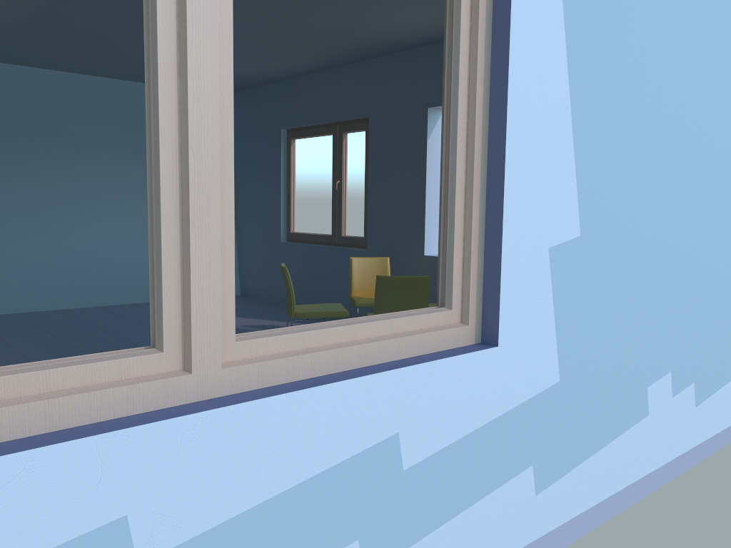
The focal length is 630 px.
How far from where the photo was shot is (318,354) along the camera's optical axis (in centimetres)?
156

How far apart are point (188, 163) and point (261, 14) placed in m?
3.70

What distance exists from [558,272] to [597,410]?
2.06 feet

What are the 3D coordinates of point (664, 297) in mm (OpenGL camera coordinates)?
(1266, -101, -2683)

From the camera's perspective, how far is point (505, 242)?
1911 mm

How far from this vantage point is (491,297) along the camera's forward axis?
6.38ft

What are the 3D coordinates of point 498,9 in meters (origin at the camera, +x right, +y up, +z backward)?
(0.39, 0.78, -1.86)

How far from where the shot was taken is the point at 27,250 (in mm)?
6430

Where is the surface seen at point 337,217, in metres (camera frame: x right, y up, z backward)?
(-0.29, 0.58, -6.51)

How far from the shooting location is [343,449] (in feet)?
5.10

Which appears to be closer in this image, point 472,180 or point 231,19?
point 231,19

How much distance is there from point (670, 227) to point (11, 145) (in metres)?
6.16

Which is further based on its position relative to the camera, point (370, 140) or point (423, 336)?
point (370, 140)

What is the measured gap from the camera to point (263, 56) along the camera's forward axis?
230 inches

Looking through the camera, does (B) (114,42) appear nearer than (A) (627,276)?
No

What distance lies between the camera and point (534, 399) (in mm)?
2094

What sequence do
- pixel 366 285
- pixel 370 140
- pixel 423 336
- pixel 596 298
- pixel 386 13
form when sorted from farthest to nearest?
pixel 370 140 > pixel 366 285 > pixel 386 13 > pixel 596 298 > pixel 423 336

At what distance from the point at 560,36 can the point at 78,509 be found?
1847 millimetres

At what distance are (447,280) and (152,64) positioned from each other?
1037 millimetres

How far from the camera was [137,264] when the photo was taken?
23.4 feet

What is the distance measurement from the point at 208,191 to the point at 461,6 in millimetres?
987

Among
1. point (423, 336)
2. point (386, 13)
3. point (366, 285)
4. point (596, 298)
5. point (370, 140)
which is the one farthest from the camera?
point (370, 140)

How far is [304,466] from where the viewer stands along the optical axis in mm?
1477
